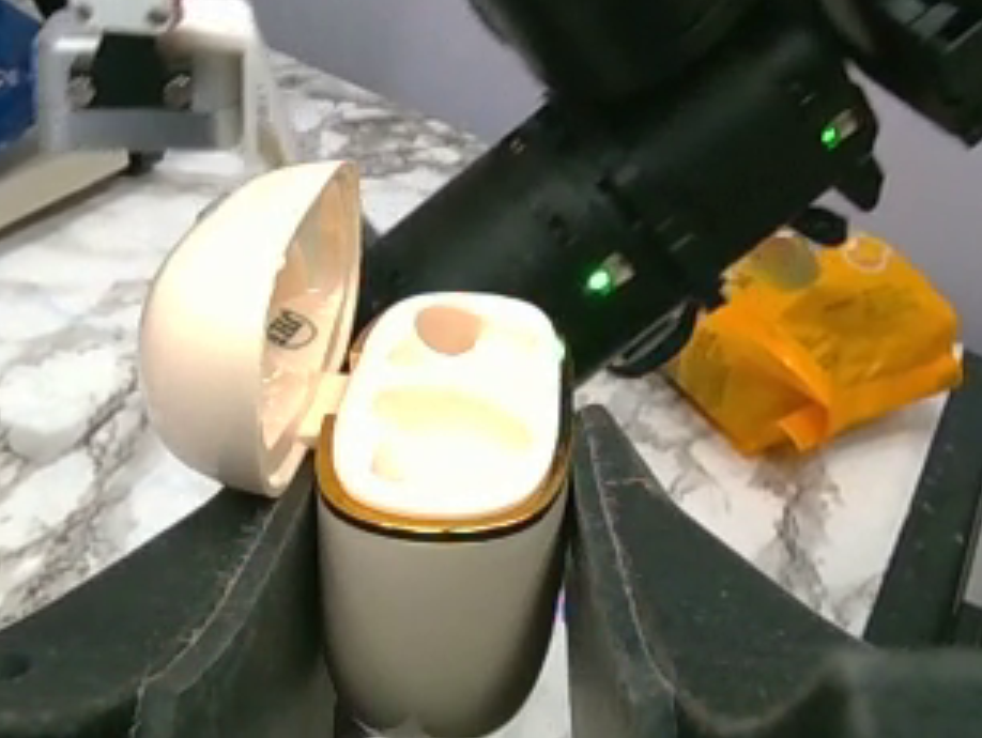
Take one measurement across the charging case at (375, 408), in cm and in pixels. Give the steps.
Actual size ≈ 5.1 cm
Edge pixels: (231, 198), (545, 655)
Apparent size = √((545 − 231)² + (655 − 198)²) = 554 px
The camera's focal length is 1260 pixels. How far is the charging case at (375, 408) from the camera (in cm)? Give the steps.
Distance from the camera = focal length × actual size / apparent size = 1260 × 5.1 / 554 = 11.6 cm
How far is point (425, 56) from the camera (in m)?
0.89
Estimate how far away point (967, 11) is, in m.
0.25
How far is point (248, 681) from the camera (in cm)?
8.2
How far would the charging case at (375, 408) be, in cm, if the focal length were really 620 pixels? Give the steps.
Distance from the camera = focal length × actual size / apparent size = 620 × 5.1 / 554 = 5.7 cm
